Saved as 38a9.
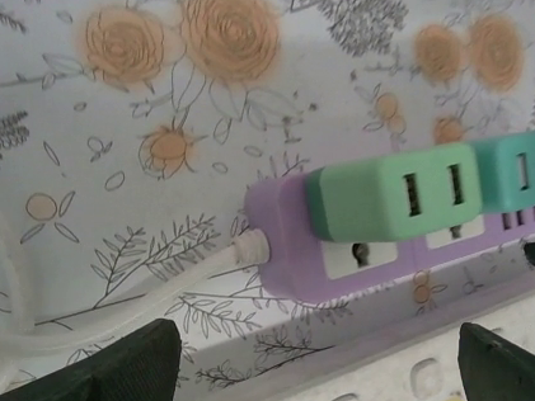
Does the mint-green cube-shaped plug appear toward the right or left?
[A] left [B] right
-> [B]
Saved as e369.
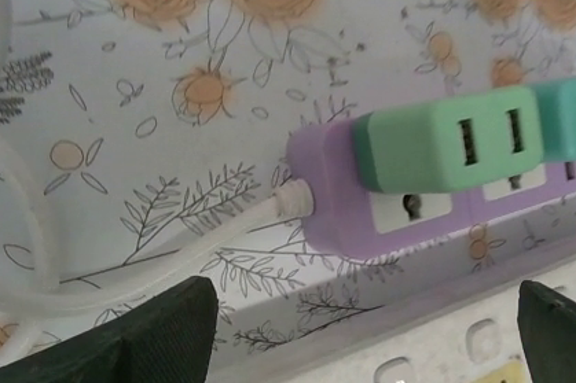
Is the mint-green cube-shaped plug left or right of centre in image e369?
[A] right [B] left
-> [A]
